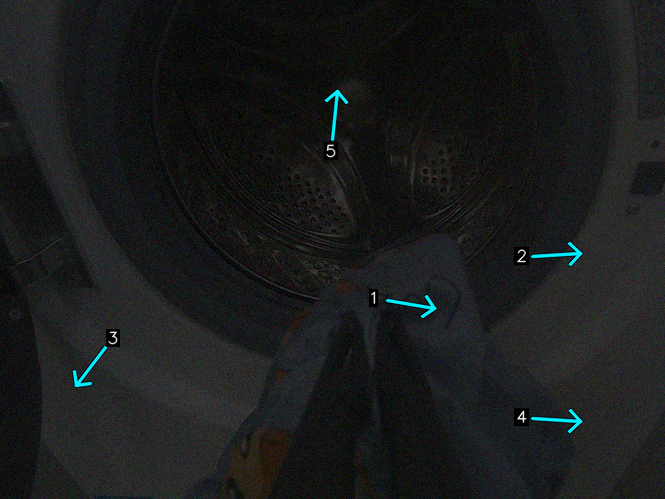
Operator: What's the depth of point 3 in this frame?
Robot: About 326 millimeters.
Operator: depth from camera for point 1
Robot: About 97 millimeters.
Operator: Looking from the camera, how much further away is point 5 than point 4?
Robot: About 197 millimeters.
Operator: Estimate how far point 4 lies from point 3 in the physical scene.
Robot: About 437 millimeters.
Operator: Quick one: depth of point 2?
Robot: About 266 millimeters.
